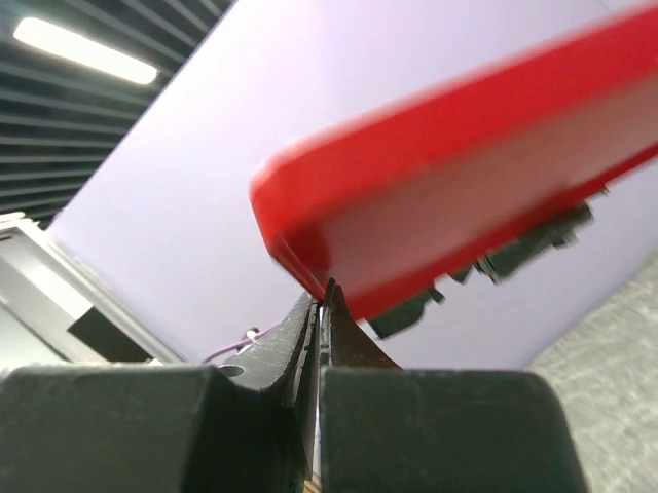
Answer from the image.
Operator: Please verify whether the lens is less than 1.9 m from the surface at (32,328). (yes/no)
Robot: no
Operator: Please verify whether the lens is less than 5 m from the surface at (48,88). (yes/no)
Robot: yes
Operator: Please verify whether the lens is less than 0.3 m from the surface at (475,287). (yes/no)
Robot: no
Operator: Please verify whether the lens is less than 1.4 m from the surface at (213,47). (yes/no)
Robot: yes
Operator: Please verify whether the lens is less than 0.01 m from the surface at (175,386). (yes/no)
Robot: no
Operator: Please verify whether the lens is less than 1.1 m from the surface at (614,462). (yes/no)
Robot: yes
